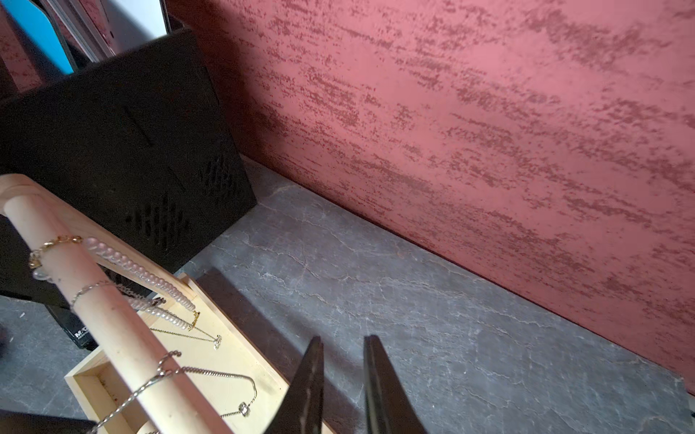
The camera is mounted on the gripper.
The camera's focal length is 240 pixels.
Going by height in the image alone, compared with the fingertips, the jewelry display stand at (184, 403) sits lower.
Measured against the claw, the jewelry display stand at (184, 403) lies left.
